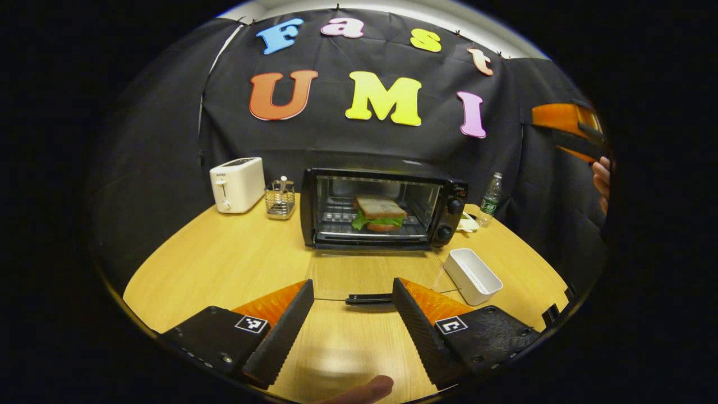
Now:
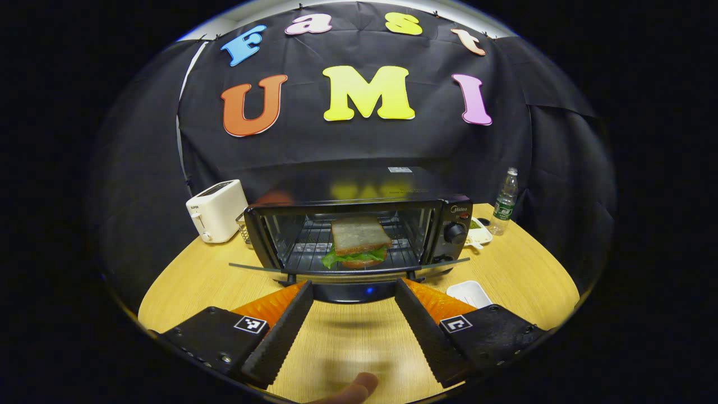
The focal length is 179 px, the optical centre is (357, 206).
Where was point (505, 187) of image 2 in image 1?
[491, 188]
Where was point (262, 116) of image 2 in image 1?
[289, 104]
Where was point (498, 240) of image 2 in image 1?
[484, 231]
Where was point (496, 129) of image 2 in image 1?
[489, 142]
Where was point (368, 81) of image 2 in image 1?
[386, 88]
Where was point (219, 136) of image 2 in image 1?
[243, 117]
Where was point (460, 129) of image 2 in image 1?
[457, 139]
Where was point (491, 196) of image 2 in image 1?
[478, 198]
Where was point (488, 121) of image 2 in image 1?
[482, 134]
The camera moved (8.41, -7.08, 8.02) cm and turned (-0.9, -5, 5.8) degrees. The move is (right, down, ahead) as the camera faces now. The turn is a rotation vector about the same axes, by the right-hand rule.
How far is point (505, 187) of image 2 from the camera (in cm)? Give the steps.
In image 1: (491, 188)
Lens distortion: too large to triangulate
Depth ≈ 34.4 cm
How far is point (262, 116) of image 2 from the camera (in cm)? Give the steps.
In image 1: (289, 104)
Lens distortion: too large to triangulate
Depth ≈ 53.6 cm
